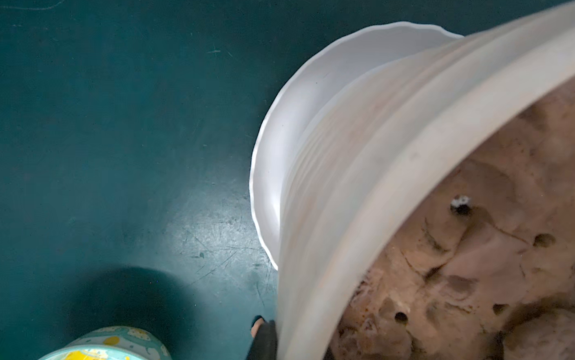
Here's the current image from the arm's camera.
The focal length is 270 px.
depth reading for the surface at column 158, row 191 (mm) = 225
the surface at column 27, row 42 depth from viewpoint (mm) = 195
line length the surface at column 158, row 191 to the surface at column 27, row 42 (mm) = 126
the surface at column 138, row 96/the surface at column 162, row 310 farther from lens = surface at column 162, row 310
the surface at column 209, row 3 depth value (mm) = 193
